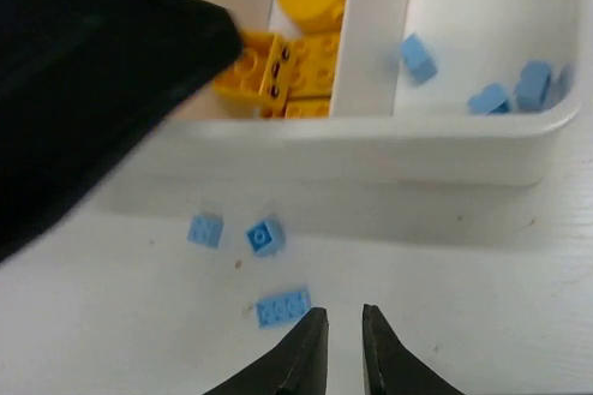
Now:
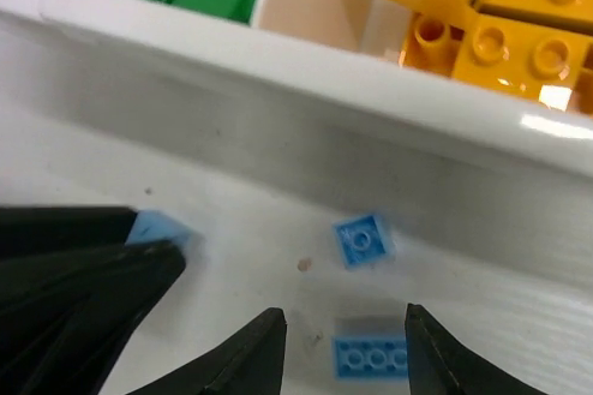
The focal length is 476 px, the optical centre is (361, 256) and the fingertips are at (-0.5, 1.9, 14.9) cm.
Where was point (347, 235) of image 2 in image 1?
[253, 237]
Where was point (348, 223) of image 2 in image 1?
[252, 230]
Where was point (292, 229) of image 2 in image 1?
[229, 244]
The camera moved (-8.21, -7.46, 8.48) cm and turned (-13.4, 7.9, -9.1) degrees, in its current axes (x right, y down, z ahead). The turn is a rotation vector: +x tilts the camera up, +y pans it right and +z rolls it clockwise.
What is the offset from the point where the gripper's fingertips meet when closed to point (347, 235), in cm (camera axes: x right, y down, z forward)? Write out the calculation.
Same point in image 1: (253, 237)
Lens distortion: small
Without the rotation = (253, 237) rotated by (13.4, -7.9, 9.1) degrees = (189, 95)
Parallax in x = 189 - 347 = -158 px
Pixels from centre = 189 - 361 = -172 px
Depth = (focal length * move right - pixels from centre * move ahead) / parallax = (476 * (-8.21) - (-172) * 8.48) / (-158) = (-3907.96 - (-1458.56)) / (-158) = -2449.4 / (-158) = 15.5 cm
Right of the camera = (x - centre x) * depth / focal length = (347 - 361) * 15.5 / 476 = -0.5 cm
Down from the camera = (y - centre y) * depth / focal length = (235 - 256) * 15.5 / 476 = -0.7 cm
From the fingertips = (right, down, depth) - fingertips = (-0.5, -0.7, 15.5) - (-0.5, 1.9, 14.9) = (0.0, -2.6, 0.6) cm
Would the fingertips close on that exact spot? no
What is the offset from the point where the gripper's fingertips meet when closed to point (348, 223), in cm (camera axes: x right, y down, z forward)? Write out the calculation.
Same point in image 1: (252, 230)
Lens distortion: small
Without the rotation = (252, 230) rotated by (13.4, -7.9, 9.1) degrees = (189, 87)
Parallax in x = 189 - 348 = -159 px
Pixels from centre = 189 - 361 = -172 px
Depth = (focal length * move right - pixels from centre * move ahead) / parallax = (476 * (-8.21) - (-172) * 8.48) / (-159) = (-3907.96 - (-1458.56)) / (-159) = -2449.4 / (-159) = 15.4 cm
Right of the camera = (x - centre x) * depth / focal length = (348 - 361) * 15.4 / 476 = -0.4 cm
Down from the camera = (y - centre y) * depth / focal length = (223 - 256) * 15.4 / 476 = -1.1 cm
From the fingertips = (right, down, depth) - fingertips = (-0.4, -1.1, 15.4) - (-0.5, 1.9, 14.9) = (0.1, -3.0, 0.5) cm
Would the fingertips close on that exact spot? no
